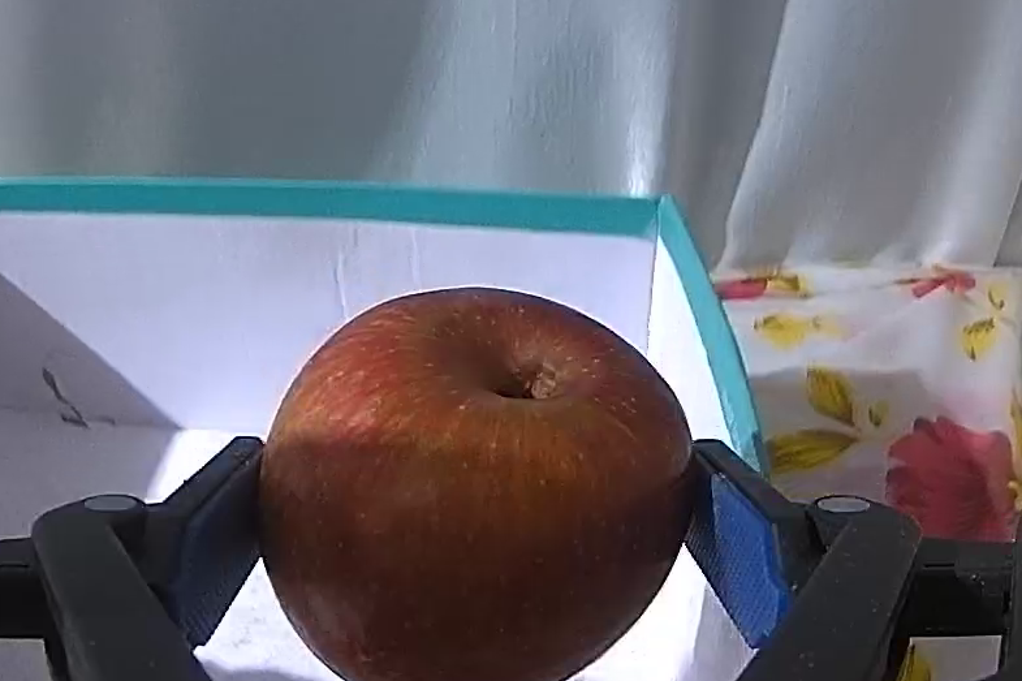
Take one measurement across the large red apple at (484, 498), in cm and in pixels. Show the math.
Real span ≈ 5.5 cm
Endpoints: (259, 498), (690, 498)
Span in pixels = 690 - 259 = 431 px
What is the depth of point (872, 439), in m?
0.344
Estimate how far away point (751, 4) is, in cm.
37.5
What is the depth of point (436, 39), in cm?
38.3
